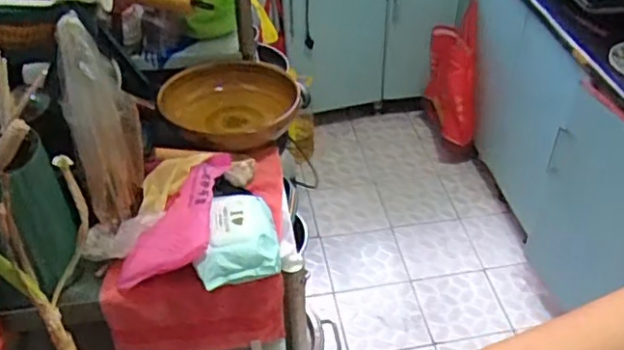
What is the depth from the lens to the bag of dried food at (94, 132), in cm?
79.3
